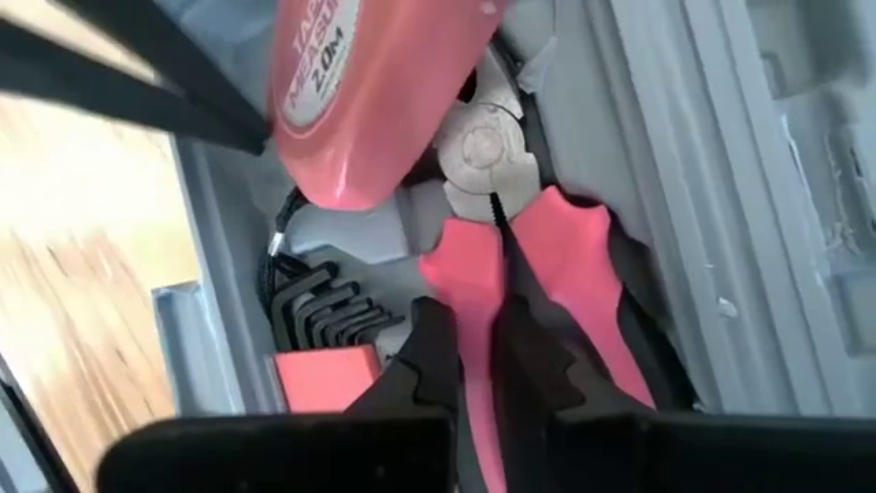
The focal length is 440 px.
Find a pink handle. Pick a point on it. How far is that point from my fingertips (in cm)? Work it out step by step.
Where the fingertips would meet: at (478, 322), depth ≈ 10.9 cm
Pink handle: at (463, 267), depth ≈ 9.8 cm
Ahead = object depth − fingertip depth = 9.8 − 10.9 = -1.1 cm
Right of the fingertips ≈ -0.4 cm
Down from the fingertips ≈ -1.4 cm
Distance = √(ahead² + right² + down²) = √((-1.1)² + (-0.4)² + (-1.4)²) = 1.8 cm
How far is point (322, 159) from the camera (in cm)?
9.0
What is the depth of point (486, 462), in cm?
9.7
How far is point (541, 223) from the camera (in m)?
0.09
